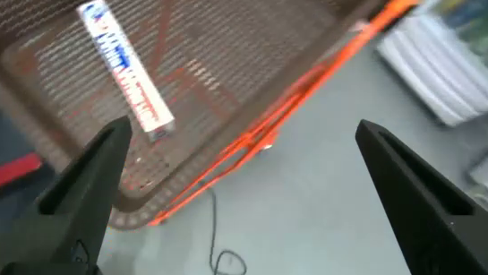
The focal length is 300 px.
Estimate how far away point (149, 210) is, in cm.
30.1
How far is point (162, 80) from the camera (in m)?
0.446
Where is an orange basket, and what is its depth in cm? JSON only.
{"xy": [231, 33], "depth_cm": 49.5}
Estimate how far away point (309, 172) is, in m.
1.206
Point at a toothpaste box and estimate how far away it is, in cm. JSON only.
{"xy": [156, 118], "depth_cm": 38.1}
